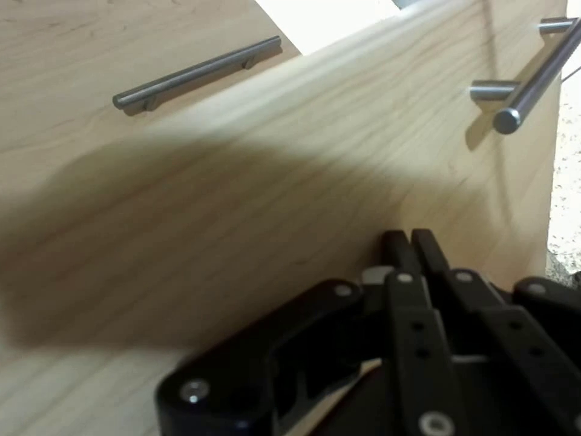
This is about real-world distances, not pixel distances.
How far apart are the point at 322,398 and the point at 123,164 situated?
7.5 cm

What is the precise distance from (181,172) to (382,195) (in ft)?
0.263

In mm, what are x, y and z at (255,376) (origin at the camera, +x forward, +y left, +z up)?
(91, 7, -32)

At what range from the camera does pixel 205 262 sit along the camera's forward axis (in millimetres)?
109

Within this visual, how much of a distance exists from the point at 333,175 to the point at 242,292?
0.154 feet

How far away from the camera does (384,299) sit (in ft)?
0.372

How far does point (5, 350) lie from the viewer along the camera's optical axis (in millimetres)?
84

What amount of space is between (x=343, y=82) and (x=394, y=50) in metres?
0.032

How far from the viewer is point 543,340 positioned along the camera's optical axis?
0.088 meters

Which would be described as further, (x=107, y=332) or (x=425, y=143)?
(x=425, y=143)

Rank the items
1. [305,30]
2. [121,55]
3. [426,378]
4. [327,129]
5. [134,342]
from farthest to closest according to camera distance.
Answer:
[305,30], [121,55], [327,129], [134,342], [426,378]

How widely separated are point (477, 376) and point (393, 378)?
0.020 metres

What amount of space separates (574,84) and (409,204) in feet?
3.004

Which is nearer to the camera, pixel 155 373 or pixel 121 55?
pixel 155 373

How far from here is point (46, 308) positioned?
0.287 feet

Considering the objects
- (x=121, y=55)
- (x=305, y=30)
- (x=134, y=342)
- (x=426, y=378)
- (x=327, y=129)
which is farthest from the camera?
(x=305, y=30)

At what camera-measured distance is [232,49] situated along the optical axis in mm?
500

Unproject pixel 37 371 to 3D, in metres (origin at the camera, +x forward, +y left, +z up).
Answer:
(0.087, 0.047, -0.029)

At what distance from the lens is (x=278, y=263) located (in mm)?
125

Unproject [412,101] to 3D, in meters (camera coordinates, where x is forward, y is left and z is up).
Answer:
(0.167, -0.047, 0.045)

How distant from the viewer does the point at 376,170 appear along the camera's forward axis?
154 millimetres

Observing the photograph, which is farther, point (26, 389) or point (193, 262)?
point (193, 262)

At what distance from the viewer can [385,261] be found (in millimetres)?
151
